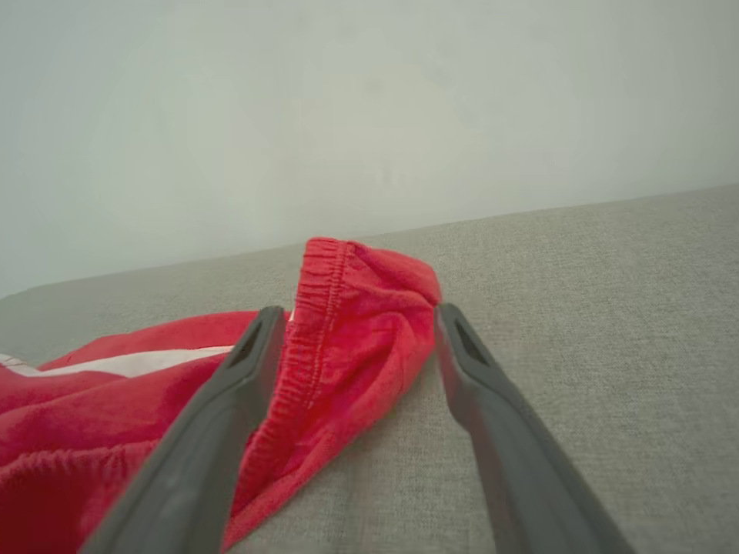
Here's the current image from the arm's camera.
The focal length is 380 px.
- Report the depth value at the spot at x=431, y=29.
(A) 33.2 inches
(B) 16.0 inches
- B
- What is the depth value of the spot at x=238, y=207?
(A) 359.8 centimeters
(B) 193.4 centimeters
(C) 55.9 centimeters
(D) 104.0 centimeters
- C
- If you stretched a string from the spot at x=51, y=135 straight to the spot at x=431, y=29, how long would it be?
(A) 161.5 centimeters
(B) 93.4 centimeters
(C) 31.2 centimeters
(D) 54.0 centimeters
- D
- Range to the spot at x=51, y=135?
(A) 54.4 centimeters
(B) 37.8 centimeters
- A
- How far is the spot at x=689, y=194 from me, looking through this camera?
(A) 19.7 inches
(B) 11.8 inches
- B
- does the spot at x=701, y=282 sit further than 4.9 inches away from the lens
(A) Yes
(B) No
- A
